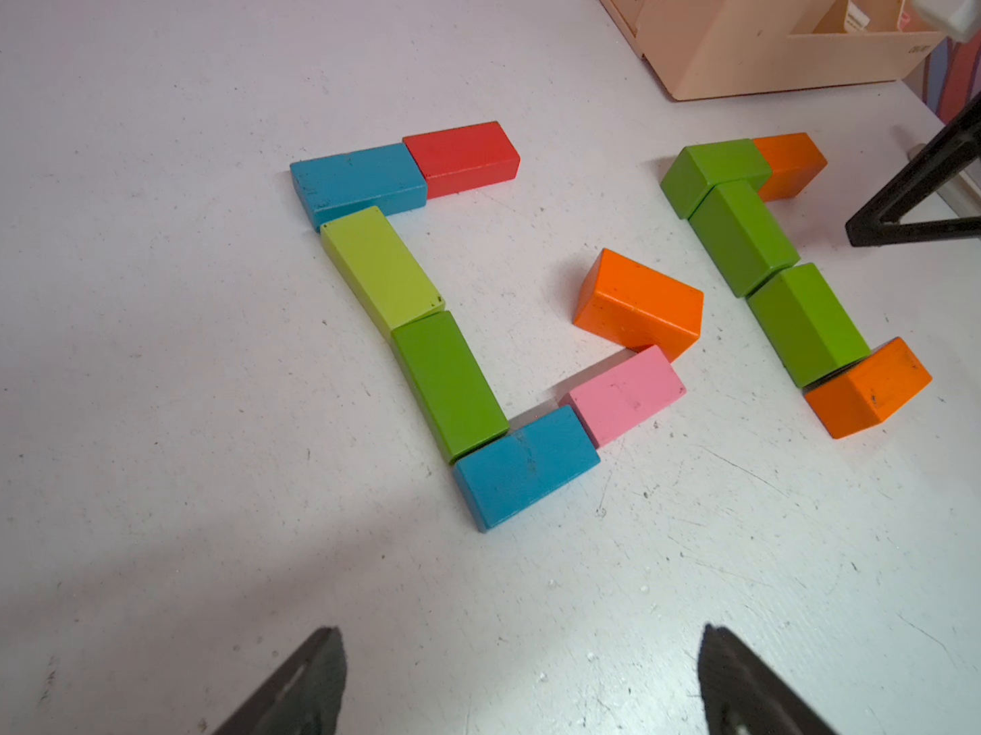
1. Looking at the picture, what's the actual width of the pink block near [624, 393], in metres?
It measures about 0.03 m.
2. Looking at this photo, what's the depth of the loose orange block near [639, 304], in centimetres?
That's 23 cm.
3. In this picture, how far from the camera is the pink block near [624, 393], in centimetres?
The camera is 22 cm from the pink block near [624, 393].
